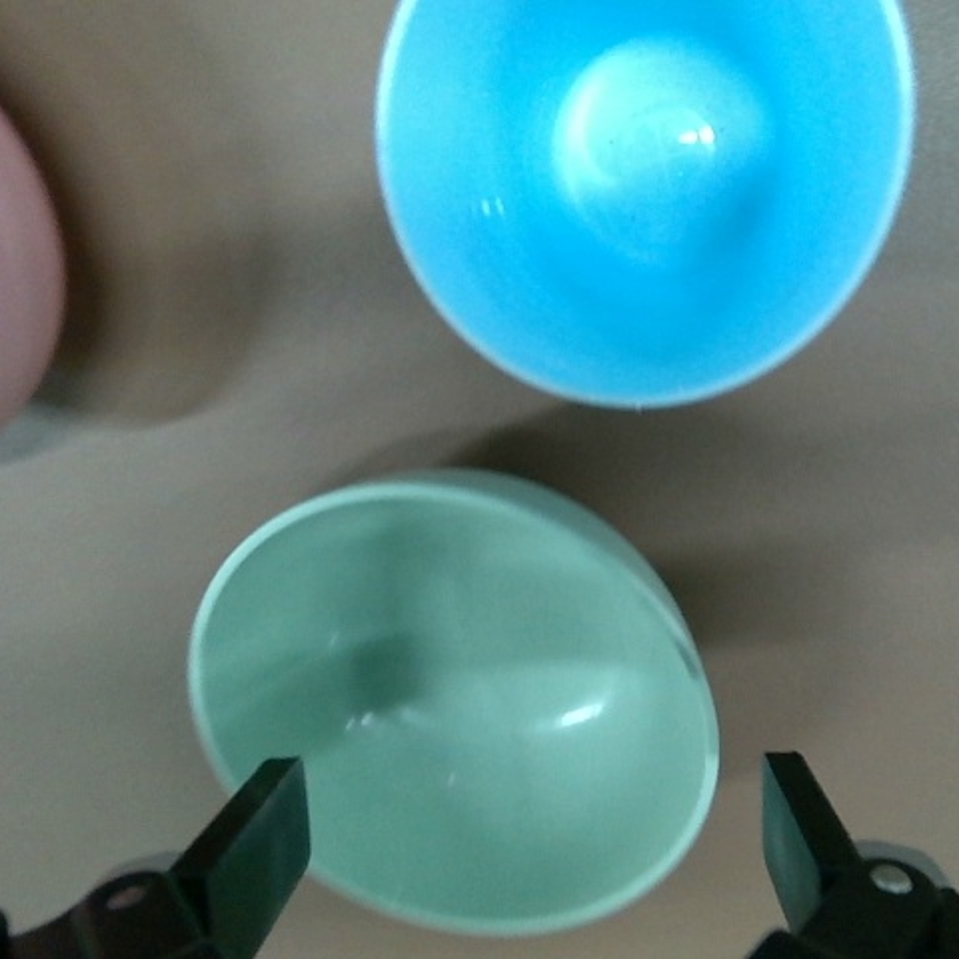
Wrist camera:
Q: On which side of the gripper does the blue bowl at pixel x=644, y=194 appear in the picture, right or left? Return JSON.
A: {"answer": "right"}
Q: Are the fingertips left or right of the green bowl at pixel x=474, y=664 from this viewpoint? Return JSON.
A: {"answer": "right"}
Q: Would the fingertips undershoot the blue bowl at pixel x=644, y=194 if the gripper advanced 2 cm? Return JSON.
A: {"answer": true}
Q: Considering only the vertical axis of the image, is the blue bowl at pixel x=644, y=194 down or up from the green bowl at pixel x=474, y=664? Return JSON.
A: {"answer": "up"}
